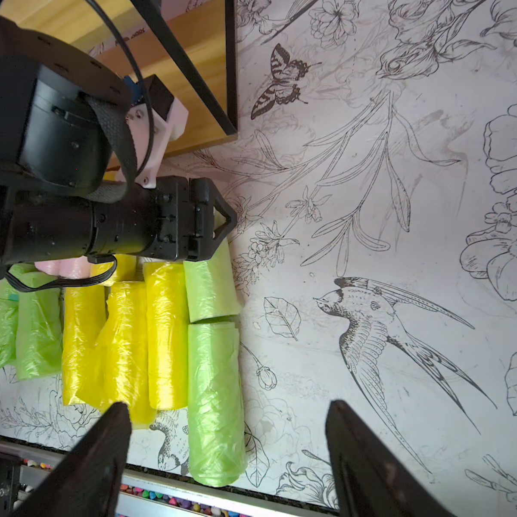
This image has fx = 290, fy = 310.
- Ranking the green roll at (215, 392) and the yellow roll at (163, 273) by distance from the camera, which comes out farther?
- the yellow roll
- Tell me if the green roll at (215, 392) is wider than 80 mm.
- no
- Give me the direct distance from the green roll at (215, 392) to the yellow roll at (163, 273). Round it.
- around 13 cm
